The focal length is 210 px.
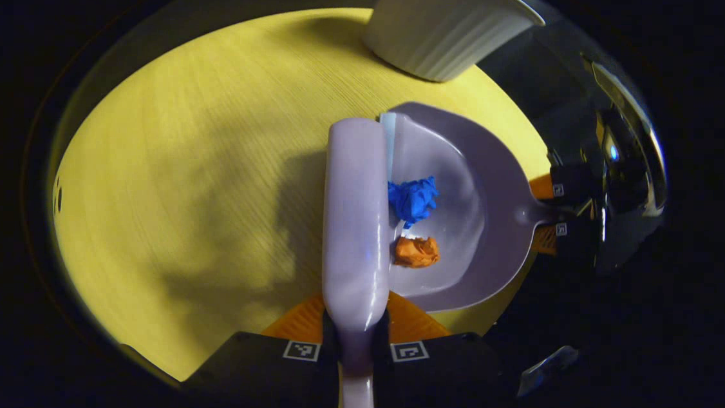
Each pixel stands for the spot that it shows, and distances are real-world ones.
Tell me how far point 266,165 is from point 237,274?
4.52 inches

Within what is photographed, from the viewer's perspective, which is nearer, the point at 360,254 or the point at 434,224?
the point at 360,254

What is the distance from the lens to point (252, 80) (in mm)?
174

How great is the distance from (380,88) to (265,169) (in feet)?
0.584

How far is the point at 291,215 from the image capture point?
17.0 centimetres

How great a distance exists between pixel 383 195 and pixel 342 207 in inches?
1.01

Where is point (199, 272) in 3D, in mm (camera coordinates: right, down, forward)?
(-148, 73, 135)

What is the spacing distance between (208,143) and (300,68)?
0.500 feet

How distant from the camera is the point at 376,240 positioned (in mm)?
110

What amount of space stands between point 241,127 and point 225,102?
0.048 meters

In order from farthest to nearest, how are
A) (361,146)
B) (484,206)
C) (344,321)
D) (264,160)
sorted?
1. (484,206)
2. (264,160)
3. (361,146)
4. (344,321)

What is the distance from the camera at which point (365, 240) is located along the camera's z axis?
0.109 meters

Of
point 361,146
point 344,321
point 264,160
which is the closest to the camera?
point 344,321

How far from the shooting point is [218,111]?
15.8cm

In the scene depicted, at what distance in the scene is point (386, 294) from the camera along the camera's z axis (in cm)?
10.5

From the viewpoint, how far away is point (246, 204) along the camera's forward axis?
0.158 metres

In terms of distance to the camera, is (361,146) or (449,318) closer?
(361,146)

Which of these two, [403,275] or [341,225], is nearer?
[341,225]

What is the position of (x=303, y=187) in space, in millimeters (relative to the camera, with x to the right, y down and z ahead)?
(-52, -16, 176)

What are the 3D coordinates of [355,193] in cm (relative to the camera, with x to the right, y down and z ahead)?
(-0.4, -0.7, 11.5)

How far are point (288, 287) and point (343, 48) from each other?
0.349 m

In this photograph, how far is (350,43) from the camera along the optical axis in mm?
224

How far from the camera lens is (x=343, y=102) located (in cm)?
20.4
